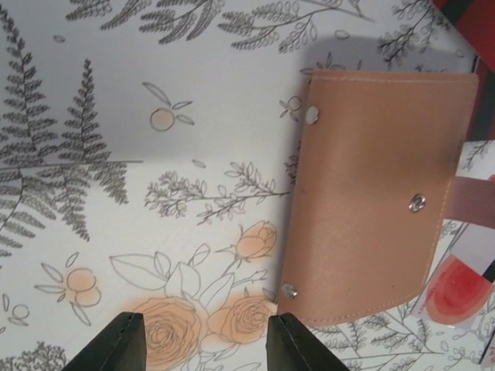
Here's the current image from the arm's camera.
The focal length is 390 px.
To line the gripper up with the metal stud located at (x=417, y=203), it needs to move 9 centimeters to the right.
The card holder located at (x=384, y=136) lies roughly 10 centimeters from the fingertips.
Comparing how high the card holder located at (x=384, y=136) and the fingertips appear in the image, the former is higher.
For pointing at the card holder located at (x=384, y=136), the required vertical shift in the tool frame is up.
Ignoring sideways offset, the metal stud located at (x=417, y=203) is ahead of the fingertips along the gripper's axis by 7 centimeters.
